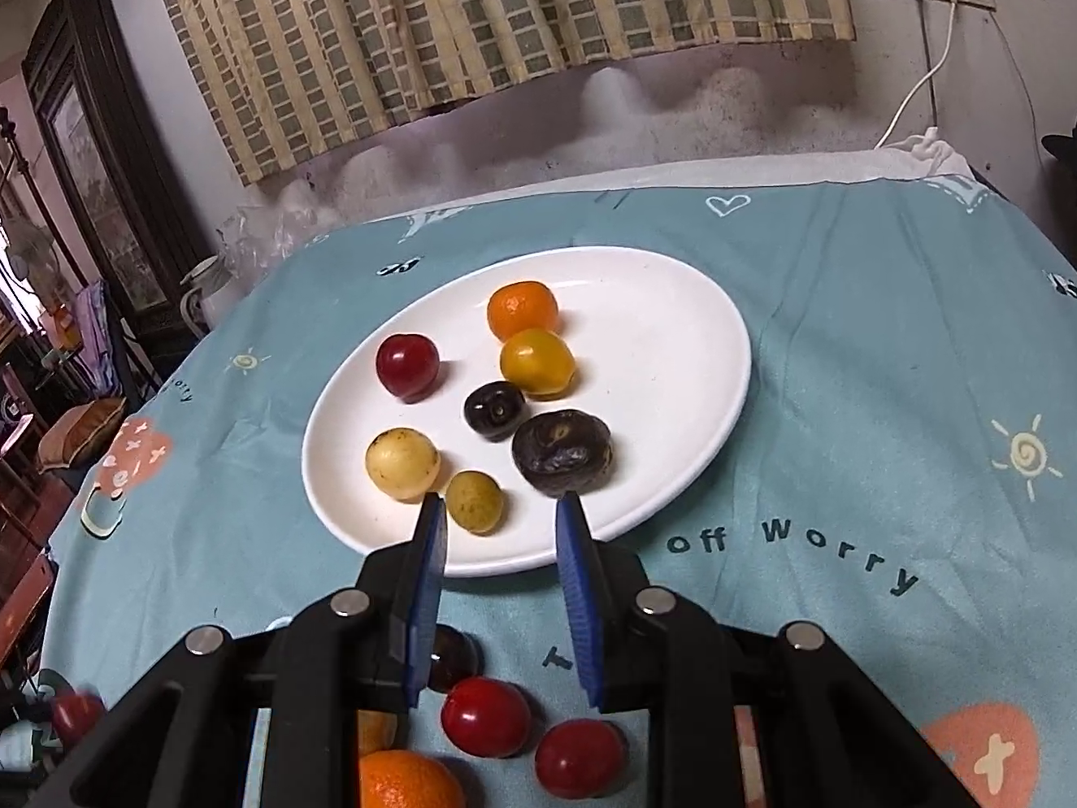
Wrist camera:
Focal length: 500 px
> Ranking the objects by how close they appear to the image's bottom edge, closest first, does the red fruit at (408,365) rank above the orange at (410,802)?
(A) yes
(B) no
B
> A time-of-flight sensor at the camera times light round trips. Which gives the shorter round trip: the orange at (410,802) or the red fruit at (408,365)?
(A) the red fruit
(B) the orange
B
